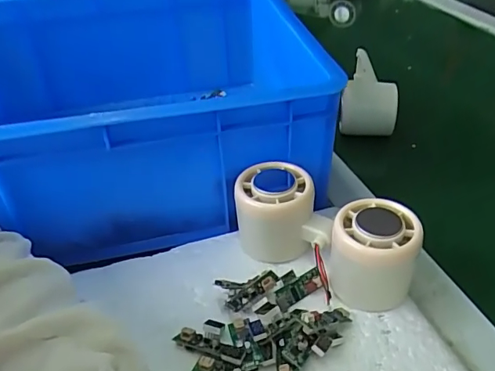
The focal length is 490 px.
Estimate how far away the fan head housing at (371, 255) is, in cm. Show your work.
Opposite edges: (376, 198), (376, 312)
True size ≈ 7.6 cm
Size in the image = 312 - 198 = 114 px
Depth = focal length * true size / size in the image = 490 * 7.6 / 114 = 32.7 cm
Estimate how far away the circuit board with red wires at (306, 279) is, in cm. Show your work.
Opposite edges: (316, 244), (327, 304)
True size ≈ 4.1 cm
Size in the image = sqrt((327 - 316)^2 + (304 - 244)^2) = 61 px
Depth = focal length * true size / size in the image = 490 * 4.1 / 61 = 32.9 cm
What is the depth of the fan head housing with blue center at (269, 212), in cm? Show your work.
Opposite edges: (274, 161), (274, 263)
True size ≈ 7.5 cm
Size in the image = 263 - 161 = 102 px
Depth = focal length * true size / size in the image = 490 * 7.5 / 102 = 36.0 cm
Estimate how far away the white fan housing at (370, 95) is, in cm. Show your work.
Opposite edges: (364, 49), (357, 136)
True size ≈ 9.5 cm
Size in the image = sqrt((364 - 357)^2 + (136 - 49)^2) = 87 px
Depth = focal length * true size / size in the image = 490 * 9.5 / 87 = 53.5 cm
